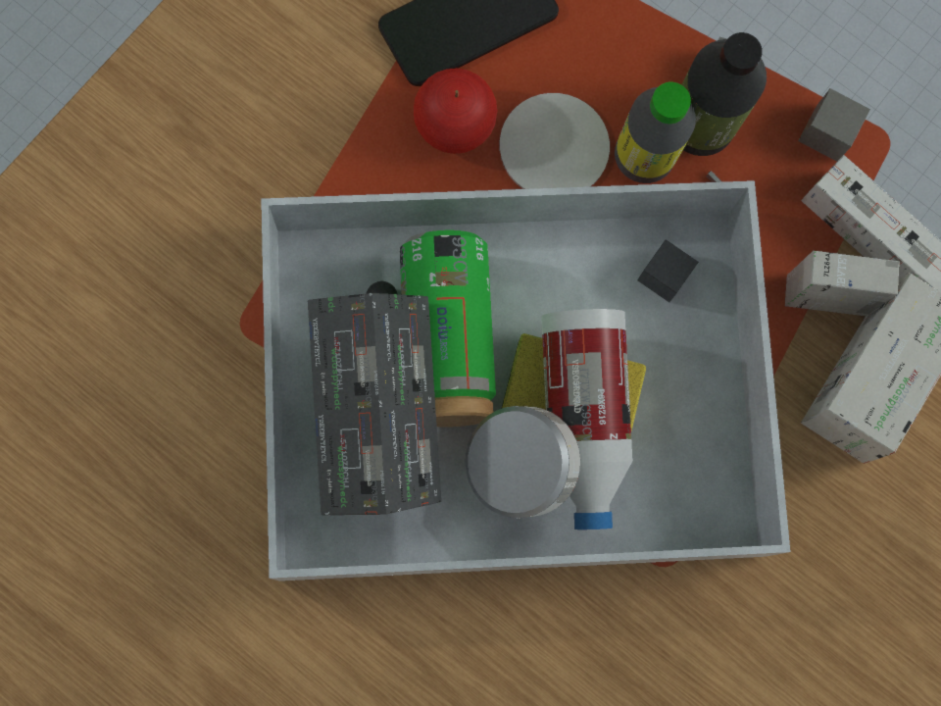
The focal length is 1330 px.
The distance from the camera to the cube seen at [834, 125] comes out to 113.2 centimetres.
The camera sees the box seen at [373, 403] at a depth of 96.7 centimetres.
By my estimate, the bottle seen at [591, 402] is 102.5 centimetres from the camera.
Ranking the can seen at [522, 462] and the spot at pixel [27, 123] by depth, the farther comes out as the spot at pixel [27, 123].
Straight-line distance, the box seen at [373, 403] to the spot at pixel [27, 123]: 128.8 centimetres.
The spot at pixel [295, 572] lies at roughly 100.5 centimetres from the camera.
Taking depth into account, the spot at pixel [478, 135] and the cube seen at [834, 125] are 30.5 centimetres apart.
